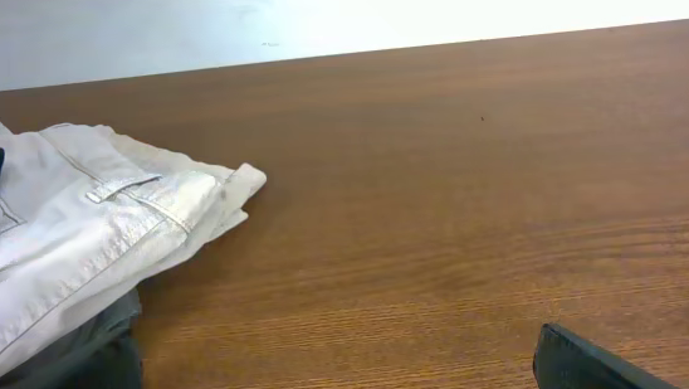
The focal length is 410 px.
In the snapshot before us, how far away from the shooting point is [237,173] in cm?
36.5

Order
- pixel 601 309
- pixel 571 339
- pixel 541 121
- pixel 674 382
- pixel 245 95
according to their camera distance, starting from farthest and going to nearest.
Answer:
pixel 245 95
pixel 541 121
pixel 601 309
pixel 674 382
pixel 571 339

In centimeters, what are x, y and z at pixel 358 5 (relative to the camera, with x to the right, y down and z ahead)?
(2.0, -25.8, 56.3)

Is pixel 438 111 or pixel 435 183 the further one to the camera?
pixel 438 111

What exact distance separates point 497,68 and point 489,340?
39.6 cm

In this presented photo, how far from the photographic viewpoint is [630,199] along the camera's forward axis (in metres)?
0.34

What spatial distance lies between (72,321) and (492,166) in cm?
34.2

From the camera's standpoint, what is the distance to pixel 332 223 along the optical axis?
337 mm

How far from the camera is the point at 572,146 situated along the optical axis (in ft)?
1.31

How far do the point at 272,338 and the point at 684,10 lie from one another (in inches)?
29.80

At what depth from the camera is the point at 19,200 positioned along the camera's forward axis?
244 mm

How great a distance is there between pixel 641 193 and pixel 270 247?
31.2cm

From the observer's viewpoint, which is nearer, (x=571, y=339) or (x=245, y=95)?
(x=571, y=339)

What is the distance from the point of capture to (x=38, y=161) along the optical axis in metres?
0.29

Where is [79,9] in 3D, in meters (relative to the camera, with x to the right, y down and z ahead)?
(-0.344, -0.240, 0.526)

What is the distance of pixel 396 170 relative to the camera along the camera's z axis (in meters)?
0.39

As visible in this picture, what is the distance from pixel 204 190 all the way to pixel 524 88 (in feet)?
1.30

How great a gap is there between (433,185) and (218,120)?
0.869ft

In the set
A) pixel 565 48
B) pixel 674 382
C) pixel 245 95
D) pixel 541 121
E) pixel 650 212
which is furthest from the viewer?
pixel 565 48

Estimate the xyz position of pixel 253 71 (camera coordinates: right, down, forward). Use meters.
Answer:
(-0.128, -0.172, 0.573)

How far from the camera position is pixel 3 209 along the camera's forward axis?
0.775 feet

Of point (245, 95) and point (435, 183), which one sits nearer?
point (435, 183)

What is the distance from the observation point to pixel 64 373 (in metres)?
0.07
